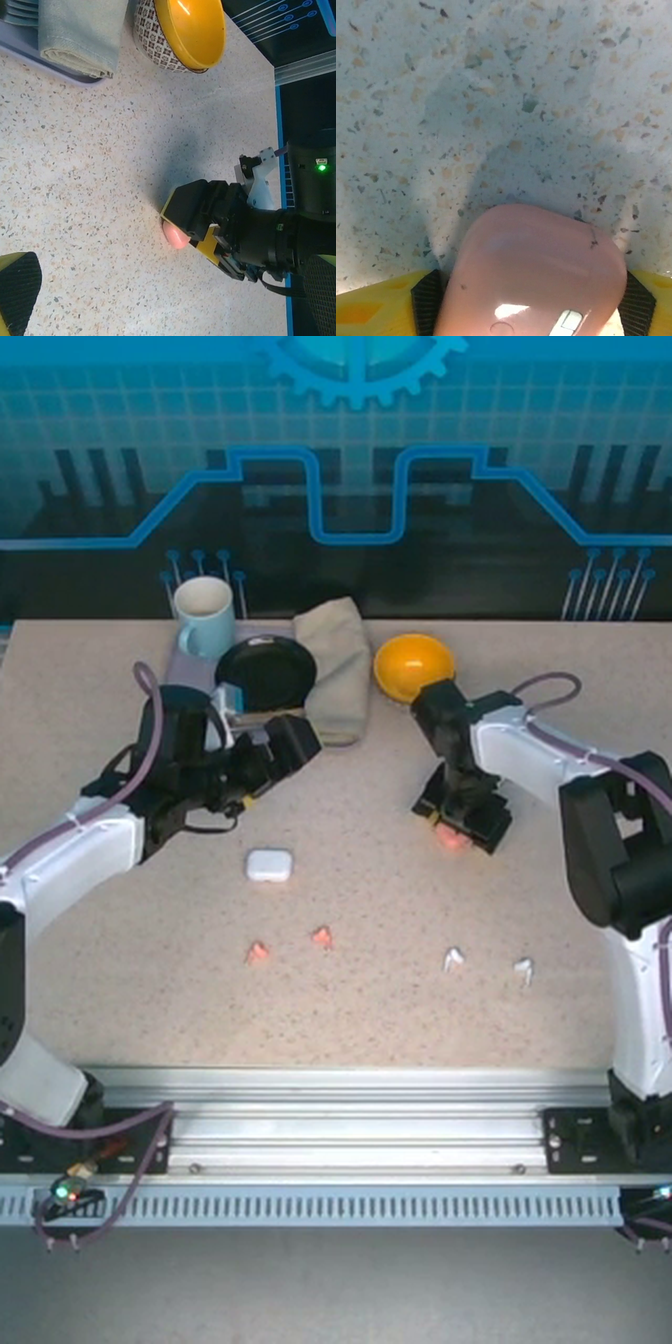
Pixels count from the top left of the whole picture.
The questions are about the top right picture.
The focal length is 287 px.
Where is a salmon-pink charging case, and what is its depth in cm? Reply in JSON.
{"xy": [531, 285], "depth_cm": 7.2}
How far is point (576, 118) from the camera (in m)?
0.07
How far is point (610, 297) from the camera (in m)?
0.07
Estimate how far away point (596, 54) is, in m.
0.07
